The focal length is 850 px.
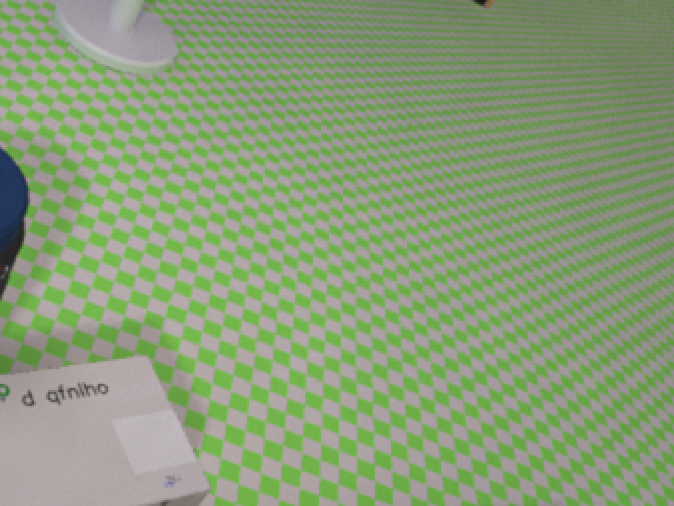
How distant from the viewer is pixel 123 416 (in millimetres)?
362

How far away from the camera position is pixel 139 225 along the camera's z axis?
564 millimetres

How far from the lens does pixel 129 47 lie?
2.275ft

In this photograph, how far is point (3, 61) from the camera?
0.616 metres

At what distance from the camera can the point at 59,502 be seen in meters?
0.318

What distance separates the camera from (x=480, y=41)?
47.12 inches

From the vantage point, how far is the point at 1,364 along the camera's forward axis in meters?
0.431
